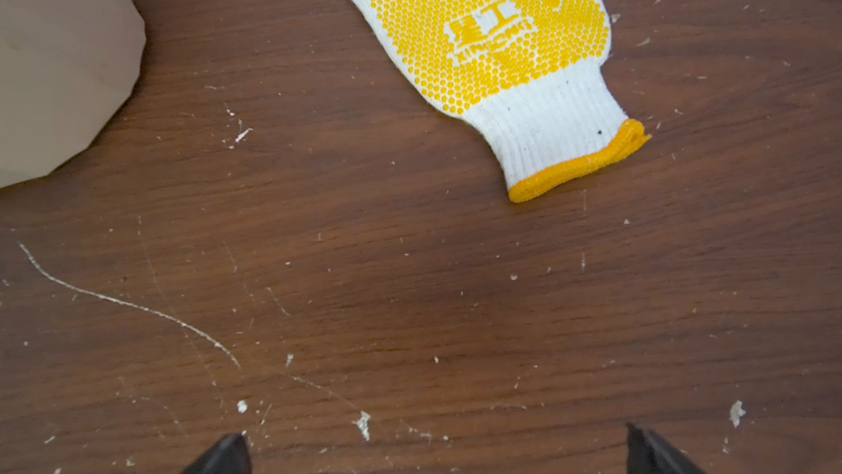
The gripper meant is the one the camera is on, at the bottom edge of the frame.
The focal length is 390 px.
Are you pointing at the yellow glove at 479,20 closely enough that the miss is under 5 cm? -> No.
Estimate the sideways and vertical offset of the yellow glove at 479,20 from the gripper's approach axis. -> It's 1.1 in right and 3.5 in up.
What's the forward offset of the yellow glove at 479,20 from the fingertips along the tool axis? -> Estimated 7.5 in.
